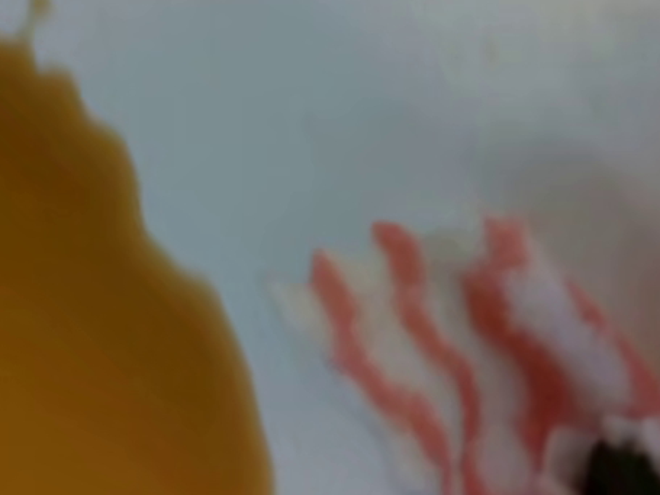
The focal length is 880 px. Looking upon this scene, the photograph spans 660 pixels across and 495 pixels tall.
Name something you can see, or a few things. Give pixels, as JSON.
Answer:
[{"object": "stain", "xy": [7, 333]}, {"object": "rag", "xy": [488, 391]}]

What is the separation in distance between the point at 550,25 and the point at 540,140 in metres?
0.018

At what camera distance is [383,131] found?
0.470ft

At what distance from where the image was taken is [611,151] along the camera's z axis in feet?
0.472

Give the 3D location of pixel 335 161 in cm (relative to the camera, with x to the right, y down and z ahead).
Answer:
(0.1, -1.4, 14.3)

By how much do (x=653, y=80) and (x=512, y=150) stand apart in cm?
2.3

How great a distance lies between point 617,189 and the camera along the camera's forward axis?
0.144 metres

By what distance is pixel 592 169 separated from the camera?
144 mm

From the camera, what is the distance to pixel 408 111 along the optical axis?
0.470 feet

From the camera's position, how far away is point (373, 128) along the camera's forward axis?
0.143 m

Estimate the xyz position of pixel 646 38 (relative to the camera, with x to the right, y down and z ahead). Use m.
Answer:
(0.047, -0.031, 0.136)

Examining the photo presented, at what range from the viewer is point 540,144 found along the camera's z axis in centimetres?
14.4

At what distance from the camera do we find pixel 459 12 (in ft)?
0.445
